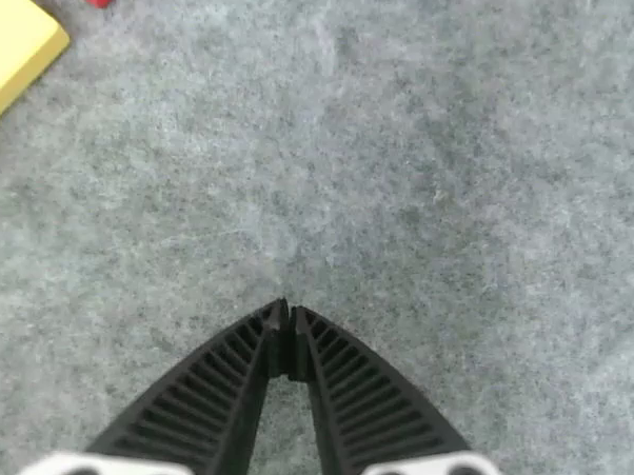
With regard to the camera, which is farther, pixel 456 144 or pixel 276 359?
pixel 456 144

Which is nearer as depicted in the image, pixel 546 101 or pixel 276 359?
pixel 276 359

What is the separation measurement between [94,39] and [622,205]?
6.39 inches

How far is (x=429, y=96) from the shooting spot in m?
0.142

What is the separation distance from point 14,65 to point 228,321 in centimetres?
8.7

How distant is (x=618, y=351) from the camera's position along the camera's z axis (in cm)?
13.9

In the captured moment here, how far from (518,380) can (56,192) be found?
5.49 inches

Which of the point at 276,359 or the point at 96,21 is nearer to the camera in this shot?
the point at 276,359

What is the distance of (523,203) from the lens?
0.141 metres

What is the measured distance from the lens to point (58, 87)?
133 mm

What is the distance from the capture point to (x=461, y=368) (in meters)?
0.135

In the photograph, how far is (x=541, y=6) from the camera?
0.147m

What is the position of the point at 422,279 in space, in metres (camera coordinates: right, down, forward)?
(0.031, 0.012, 0.136)

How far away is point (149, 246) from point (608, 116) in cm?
14.2

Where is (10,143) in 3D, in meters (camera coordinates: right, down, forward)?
(-0.083, -0.025, 0.131)

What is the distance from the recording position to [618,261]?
0.142 meters

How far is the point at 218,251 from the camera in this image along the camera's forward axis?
13.2 centimetres

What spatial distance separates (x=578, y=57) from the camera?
0.146m

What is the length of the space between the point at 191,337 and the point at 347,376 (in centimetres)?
5.0

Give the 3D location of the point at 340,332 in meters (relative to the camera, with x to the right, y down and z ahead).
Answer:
(0.006, 0.023, 0.113)

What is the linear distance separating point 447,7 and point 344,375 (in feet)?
0.372
